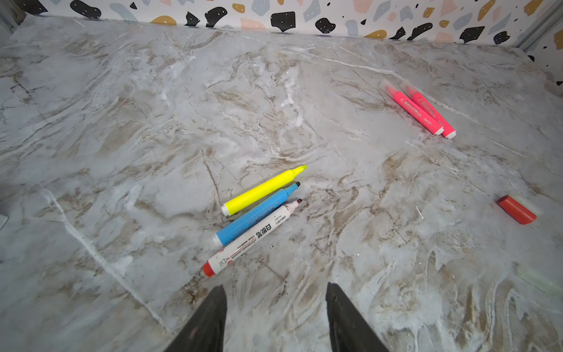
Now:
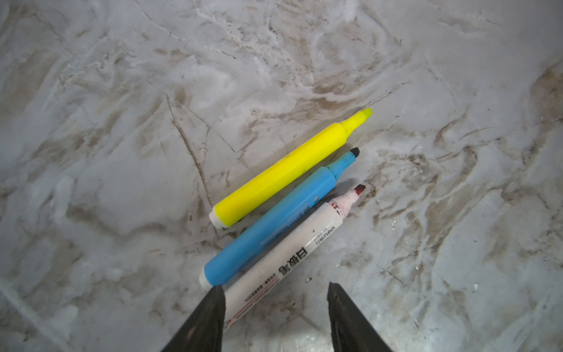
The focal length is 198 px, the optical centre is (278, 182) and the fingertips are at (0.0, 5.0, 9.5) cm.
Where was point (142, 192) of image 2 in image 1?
[182, 196]
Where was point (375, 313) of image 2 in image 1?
[306, 266]
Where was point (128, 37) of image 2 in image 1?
[184, 120]
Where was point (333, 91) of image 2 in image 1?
[289, 156]
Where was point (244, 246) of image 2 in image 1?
[238, 223]
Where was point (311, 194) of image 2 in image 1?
[274, 200]
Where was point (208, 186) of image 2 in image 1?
[220, 195]
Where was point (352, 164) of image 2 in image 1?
[296, 189]
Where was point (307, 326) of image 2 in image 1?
[269, 271]
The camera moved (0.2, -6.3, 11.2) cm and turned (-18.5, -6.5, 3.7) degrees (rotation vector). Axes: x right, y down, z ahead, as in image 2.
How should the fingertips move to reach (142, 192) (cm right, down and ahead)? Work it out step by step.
Match in image 1: (182, 196)
Lens distortion: small
Without the rotation = (182, 196) rotated by (18.5, 6.5, -3.7) degrees = (206, 137)
Parallax in x = 206 - 142 = 64 px
Pixels from centre = 206 - 278 = -72 px
Depth = (focal length · move right - pixels from centre · move ahead) / parallax = (198 · 0.2 - (-72) · 11.2) / 64 = (39.6 - (-806.4)) / 64 = 846 / 64 = 13.2 cm
Right of the camera = (x - centre x) · depth / focal length = (142 - 278) · 13.2 / 198 = -9.1 cm
Down from the camera = (y - centre y) · depth / focal length = (192 - 182) · 13.2 / 198 = 0.7 cm
From the fingertips = (right, down, depth) - fingertips = (-9.1, 0.7, 13.2) - (0.0, 5.0, 9.5) = (-9.1, -4.3, 3.7) cm
Is that point where the fingertips would close? no
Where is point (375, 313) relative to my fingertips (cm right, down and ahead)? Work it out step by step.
Match in image 1: (306, 266)
Lens distortion: small
Without the rotation = (306, 266) rotated by (18.5, 6.5, -3.7) degrees = (330, 196)
Parallax in y = 196 - 313 = -117 px
Pixels from centre = 196 - 182 = 14 px
Depth = (focal length · move down - pixels from centre · move ahead) / parallax = (198 · (-6.3) - 14 · 11.2) / (-117) = (-1247.4 - 156.8) / (-117) = -1404.2 / (-117) = 12.0 cm
Right of the camera ≈ 6.0 cm
Down from the camera ≈ 7.4 cm
From the fingertips = (right, down, depth) - fingertips = (6.0, 7.4, 12.0) - (0.0, 5.0, 9.5) = (6.0, 2.4, 2.5) cm
Is that point where the fingertips would close? no
